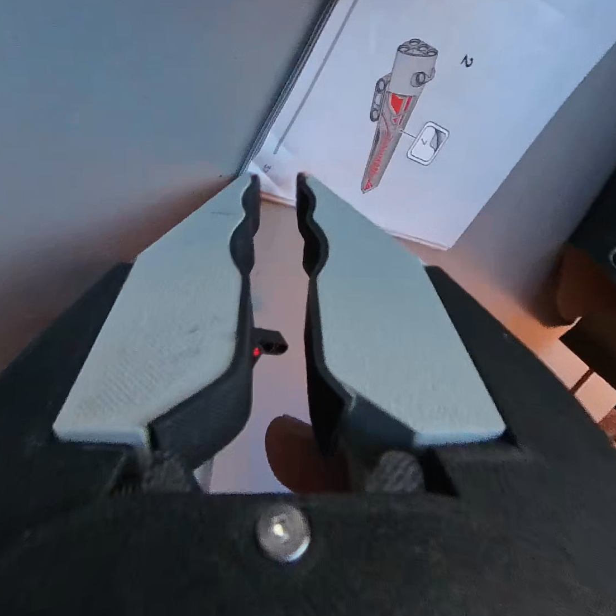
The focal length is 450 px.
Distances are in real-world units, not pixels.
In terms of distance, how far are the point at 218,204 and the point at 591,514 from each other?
0.298 feet

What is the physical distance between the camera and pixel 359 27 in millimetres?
127

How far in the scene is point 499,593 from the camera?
5.3cm

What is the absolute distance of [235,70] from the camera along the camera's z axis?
0.398 ft

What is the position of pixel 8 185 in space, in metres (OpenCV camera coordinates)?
(-0.084, -0.035, 0.117)

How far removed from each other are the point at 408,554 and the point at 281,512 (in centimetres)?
1.4

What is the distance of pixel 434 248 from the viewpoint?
0.23 meters

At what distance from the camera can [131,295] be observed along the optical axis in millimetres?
86

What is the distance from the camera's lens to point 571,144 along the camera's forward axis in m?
0.22

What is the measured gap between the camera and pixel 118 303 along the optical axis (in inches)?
3.33

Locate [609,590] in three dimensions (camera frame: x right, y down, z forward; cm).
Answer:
(3.2, 2.9, 5.8)

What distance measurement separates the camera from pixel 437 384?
0.248 feet

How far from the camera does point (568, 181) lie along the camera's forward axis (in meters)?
0.24

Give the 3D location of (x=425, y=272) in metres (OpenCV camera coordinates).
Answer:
(0.024, -0.009, 0.096)
